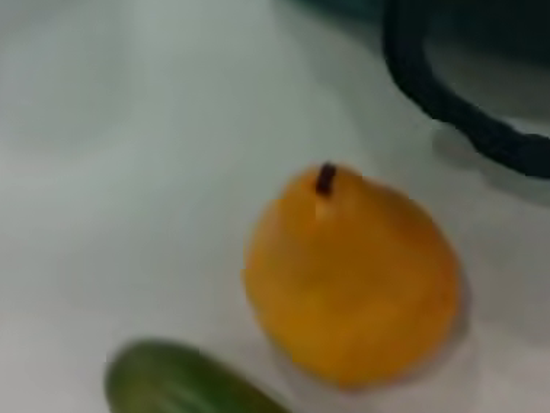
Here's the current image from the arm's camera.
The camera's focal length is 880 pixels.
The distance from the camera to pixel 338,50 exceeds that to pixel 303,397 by 0.072m.
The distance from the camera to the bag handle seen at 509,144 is 0.353m.
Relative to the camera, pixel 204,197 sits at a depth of 0.380m.
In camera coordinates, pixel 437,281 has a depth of 0.312m.
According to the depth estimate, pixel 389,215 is 0.302m from the camera.
